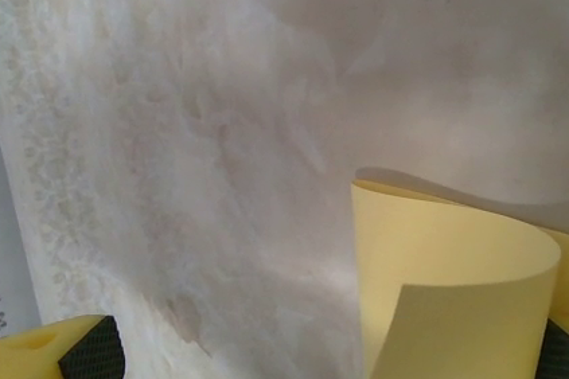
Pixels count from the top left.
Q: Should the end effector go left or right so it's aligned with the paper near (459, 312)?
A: Right, I think.
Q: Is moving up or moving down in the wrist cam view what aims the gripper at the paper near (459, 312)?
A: Up, as the camera sees it.
